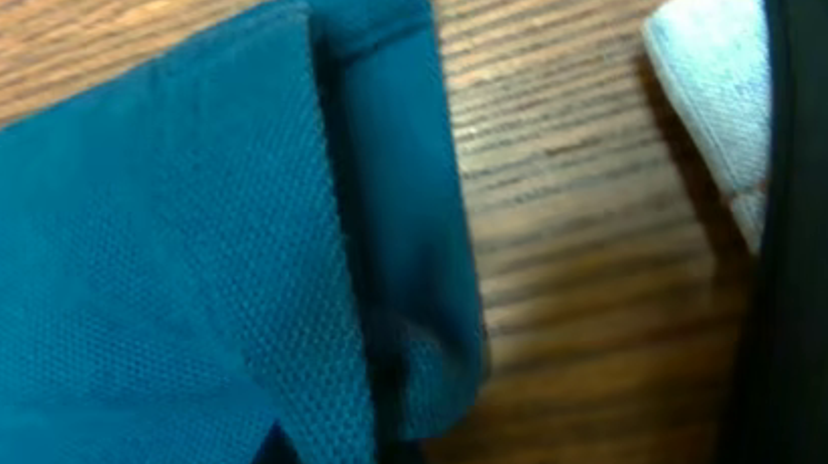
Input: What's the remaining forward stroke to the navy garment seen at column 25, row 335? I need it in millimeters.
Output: 19 mm
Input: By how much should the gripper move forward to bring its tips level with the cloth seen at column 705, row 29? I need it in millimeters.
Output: 18 mm
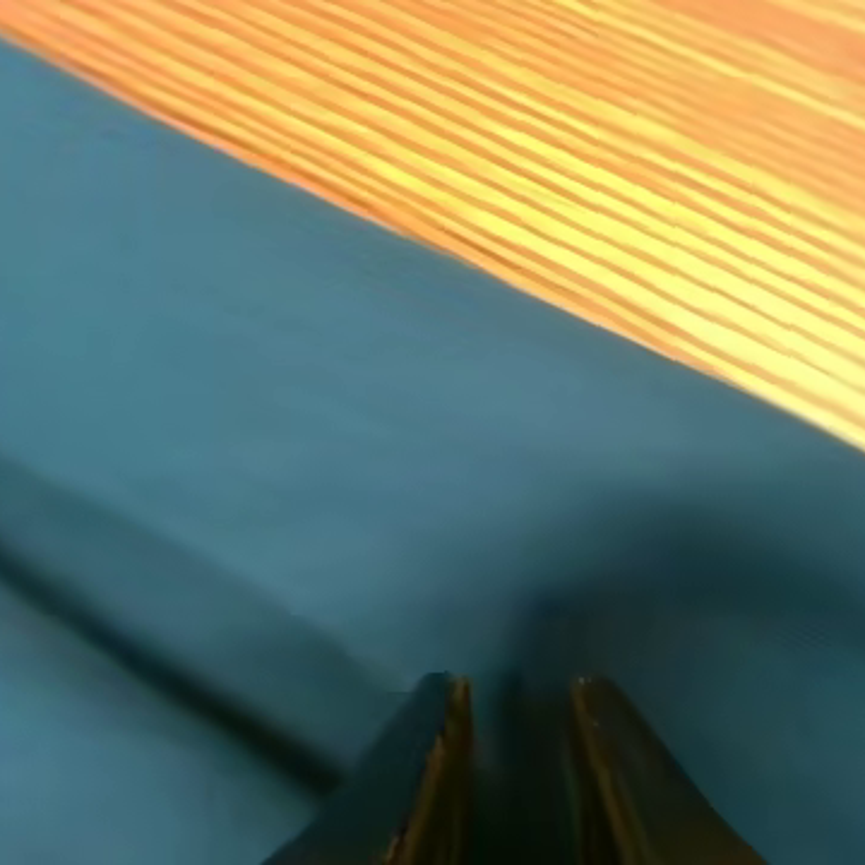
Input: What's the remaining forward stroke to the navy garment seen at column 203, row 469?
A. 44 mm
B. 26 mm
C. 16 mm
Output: A.
